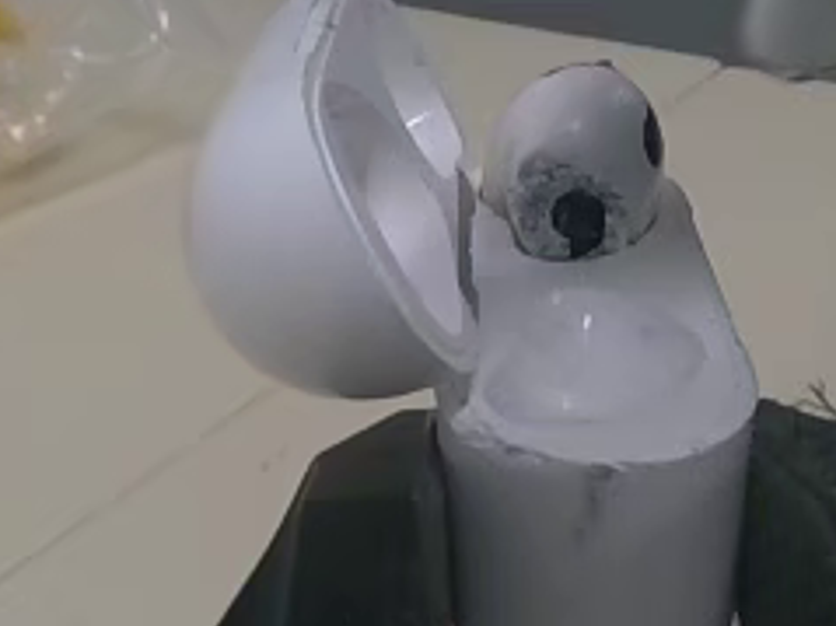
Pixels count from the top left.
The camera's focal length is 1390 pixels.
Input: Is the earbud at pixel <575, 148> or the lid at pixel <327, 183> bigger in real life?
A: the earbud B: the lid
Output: B
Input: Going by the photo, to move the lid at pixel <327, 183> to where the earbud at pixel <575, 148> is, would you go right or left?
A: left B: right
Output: B
